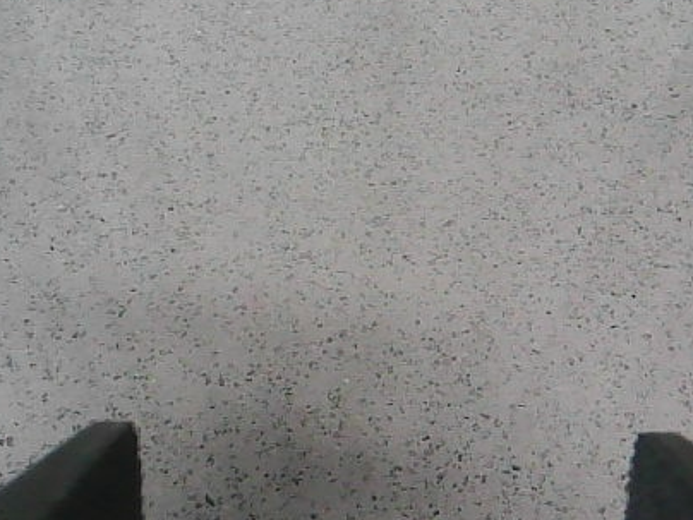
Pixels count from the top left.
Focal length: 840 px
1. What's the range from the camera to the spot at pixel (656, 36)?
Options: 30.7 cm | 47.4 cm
47.4 cm
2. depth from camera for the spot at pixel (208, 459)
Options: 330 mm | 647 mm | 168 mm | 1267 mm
330 mm
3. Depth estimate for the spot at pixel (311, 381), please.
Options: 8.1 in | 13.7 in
13.7 in
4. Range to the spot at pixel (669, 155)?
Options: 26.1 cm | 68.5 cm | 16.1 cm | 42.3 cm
42.3 cm
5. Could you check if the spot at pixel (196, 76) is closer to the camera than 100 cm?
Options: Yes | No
Yes
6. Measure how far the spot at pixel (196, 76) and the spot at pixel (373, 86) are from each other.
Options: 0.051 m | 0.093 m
0.093 m
